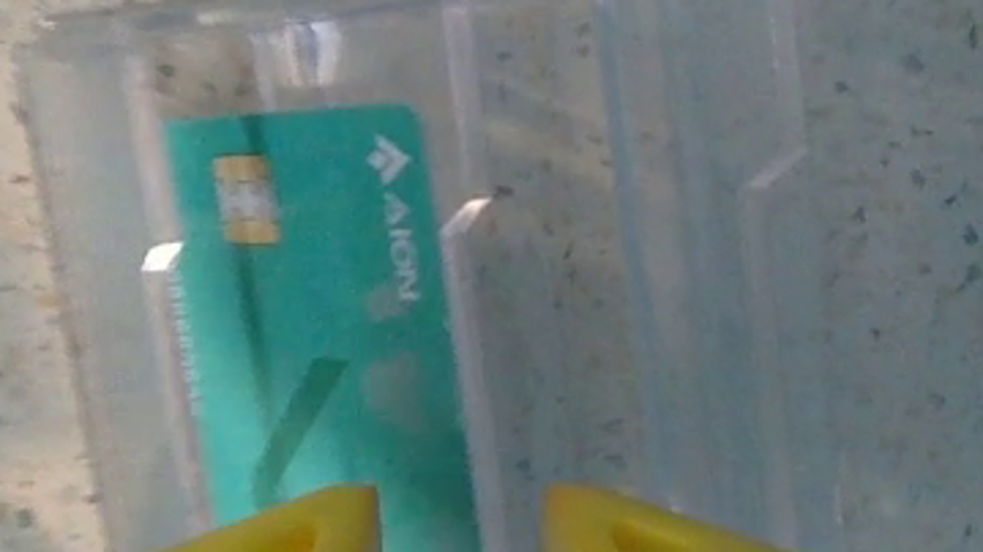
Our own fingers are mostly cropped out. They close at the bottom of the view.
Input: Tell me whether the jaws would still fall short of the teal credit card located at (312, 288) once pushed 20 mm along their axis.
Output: Yes.
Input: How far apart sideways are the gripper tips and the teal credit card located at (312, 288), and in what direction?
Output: Left by 1.7 cm.
